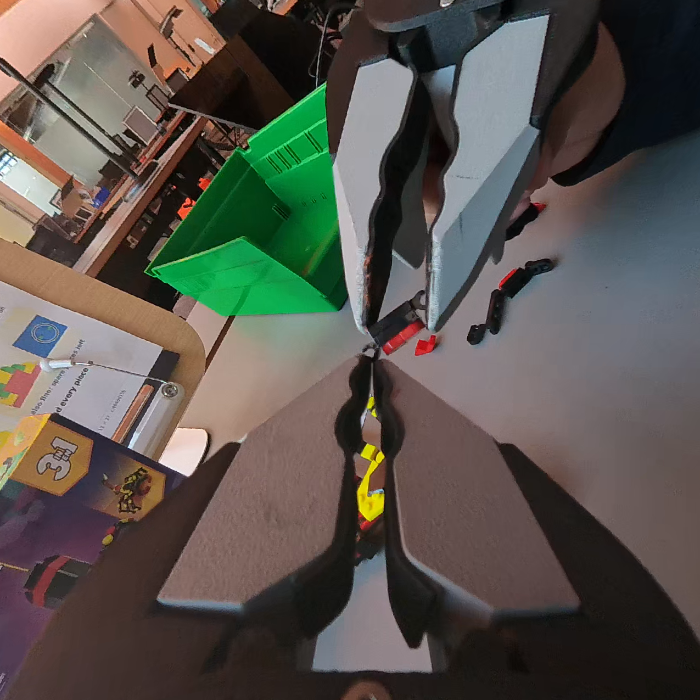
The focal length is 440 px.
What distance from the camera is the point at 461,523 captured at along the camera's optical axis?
2.87 inches

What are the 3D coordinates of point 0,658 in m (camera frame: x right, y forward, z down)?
(-0.167, 0.203, 0.149)

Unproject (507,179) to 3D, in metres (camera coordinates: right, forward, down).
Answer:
(0.046, 0.134, -0.048)

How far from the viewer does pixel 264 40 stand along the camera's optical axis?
92.4 centimetres

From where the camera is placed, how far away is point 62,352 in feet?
1.18

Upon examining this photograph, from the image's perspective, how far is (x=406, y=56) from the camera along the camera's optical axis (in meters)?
0.17

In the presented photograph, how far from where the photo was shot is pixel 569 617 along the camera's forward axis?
57 millimetres

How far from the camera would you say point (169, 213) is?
2.03 meters

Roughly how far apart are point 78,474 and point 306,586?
23.4 cm

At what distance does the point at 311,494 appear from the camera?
8.0 centimetres

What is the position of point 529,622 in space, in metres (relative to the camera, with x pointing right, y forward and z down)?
(0.026, 0.057, 0.039)

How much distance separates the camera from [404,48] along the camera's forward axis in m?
0.17

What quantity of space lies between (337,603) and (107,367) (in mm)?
344

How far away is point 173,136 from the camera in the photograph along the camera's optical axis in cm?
460.0

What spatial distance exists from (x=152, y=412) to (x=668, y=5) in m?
0.38
